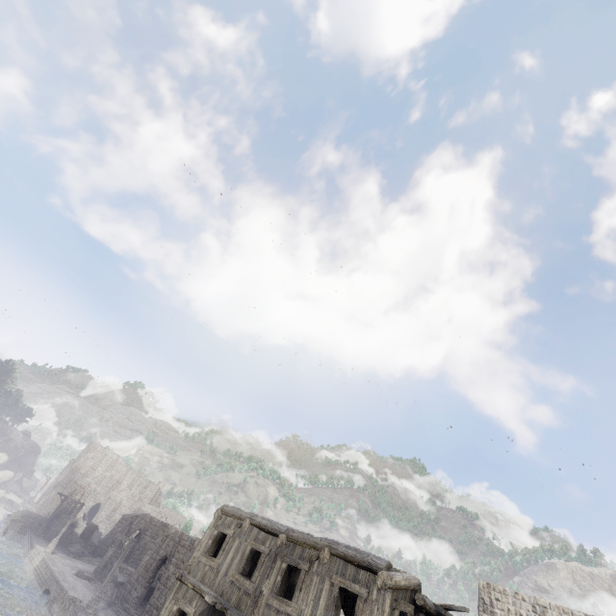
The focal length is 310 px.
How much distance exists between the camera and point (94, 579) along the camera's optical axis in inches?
1249

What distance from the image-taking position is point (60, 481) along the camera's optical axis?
5909 cm

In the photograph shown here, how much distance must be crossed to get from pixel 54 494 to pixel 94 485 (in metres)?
6.12

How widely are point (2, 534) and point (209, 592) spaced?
48.9 meters

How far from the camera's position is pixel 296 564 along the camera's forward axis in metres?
11.2

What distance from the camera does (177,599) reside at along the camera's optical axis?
12625 mm

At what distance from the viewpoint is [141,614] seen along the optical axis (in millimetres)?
26062

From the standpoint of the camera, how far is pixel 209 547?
13.8 metres

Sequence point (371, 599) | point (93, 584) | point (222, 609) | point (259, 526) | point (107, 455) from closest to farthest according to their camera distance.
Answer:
point (371, 599)
point (222, 609)
point (259, 526)
point (93, 584)
point (107, 455)

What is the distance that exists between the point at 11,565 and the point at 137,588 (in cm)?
1384

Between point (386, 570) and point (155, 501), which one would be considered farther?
point (155, 501)

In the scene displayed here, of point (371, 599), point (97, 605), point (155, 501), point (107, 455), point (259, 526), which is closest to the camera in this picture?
point (371, 599)

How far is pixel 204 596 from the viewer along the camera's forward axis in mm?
12117

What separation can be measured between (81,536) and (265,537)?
51.4 m

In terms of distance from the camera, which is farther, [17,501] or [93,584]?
[17,501]

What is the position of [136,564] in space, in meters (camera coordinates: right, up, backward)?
(-25.15, -37.55, -45.09)

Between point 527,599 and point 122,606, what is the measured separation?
31.9 m

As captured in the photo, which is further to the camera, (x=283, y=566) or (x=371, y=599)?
(x=283, y=566)

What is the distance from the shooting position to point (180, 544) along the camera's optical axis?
29344 millimetres

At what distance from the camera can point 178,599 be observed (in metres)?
12.6

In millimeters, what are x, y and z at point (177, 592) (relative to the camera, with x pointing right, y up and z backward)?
(-5482, -11954, -12945)

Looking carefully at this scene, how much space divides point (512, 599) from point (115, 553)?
38.0 m

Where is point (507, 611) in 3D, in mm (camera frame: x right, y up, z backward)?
(12310, -18717, -18984)
